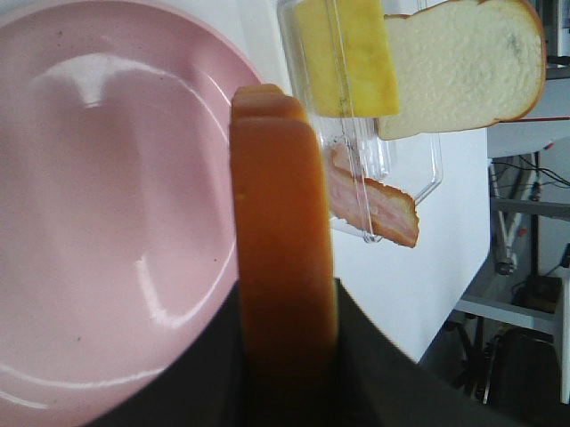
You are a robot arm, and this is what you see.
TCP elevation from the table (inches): 5.5
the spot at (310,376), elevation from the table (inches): 6.7
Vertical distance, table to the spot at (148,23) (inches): 0.8
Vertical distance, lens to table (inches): 8.6
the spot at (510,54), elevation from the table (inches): 4.7
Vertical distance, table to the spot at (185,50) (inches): 0.7
